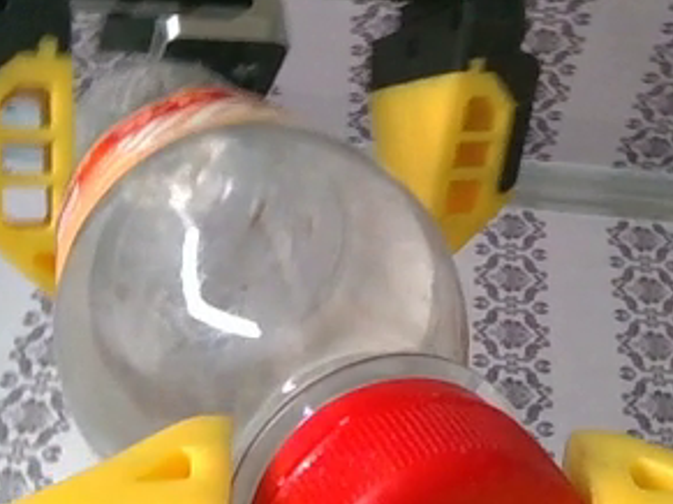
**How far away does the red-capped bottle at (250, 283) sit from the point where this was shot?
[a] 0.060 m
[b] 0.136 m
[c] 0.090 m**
[b] 0.136 m

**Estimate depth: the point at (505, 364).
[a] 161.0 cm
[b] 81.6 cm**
[b] 81.6 cm

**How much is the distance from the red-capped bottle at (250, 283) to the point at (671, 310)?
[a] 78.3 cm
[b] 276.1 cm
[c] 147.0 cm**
[a] 78.3 cm

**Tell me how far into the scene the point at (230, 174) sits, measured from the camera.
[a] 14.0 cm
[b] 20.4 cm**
[a] 14.0 cm

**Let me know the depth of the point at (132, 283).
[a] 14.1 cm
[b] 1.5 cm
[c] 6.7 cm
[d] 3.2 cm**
[a] 14.1 cm

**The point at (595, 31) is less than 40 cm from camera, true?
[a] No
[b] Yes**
[a] No

